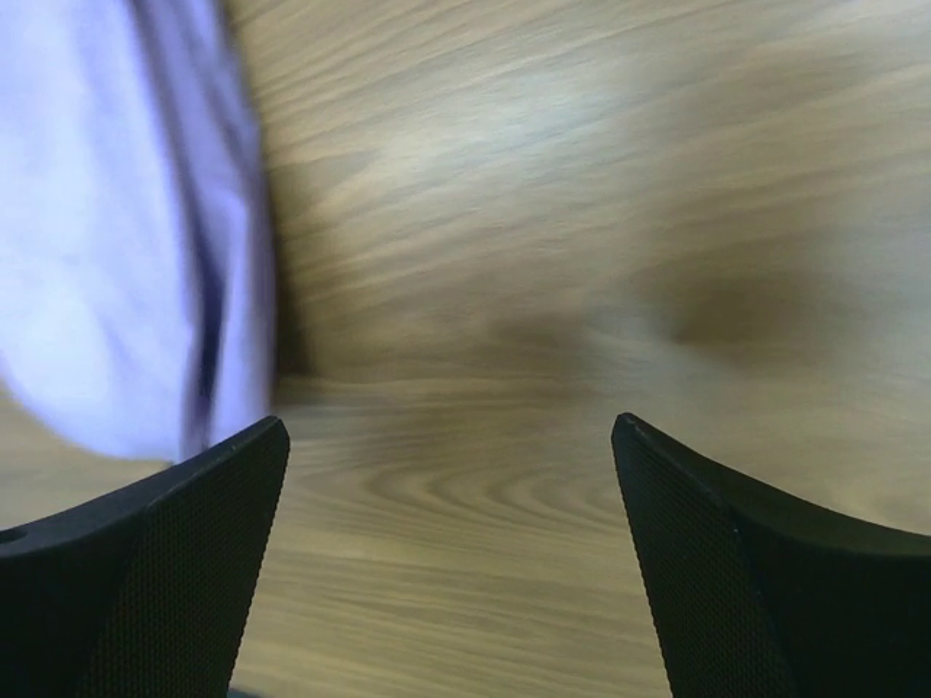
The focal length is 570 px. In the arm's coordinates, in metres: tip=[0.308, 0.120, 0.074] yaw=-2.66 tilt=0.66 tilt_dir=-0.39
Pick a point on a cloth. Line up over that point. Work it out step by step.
Cloth: at (137, 294)
Spot straight below the gripper: (528, 351)
Gap right in the image ≈ -0.164 m
Gap up in the image ≈ 0.009 m
Image right, in the arm's axes = (cos(yaw), sin(yaw)) = (cos(-2.66), sin(-2.66)) = (-0.886, -0.463)
Image up, in the arm's axes = (-sin(yaw), cos(yaw)) = (0.463, -0.886)
Move = gap right * image right + gap up * image up = -0.164 * (-0.886, -0.463) + 0.009 * (0.463, -0.886) = (0.149, 0.068) m
Target = tip + move = (0.308, 0.120) + (0.149, 0.068) = (0.457, 0.188) m
Distance to move = sqrt(0.149^2 + 0.068^2) = 0.164 m
Lined up already (within 0.02 m)? 0.164 >= 0.02, so no
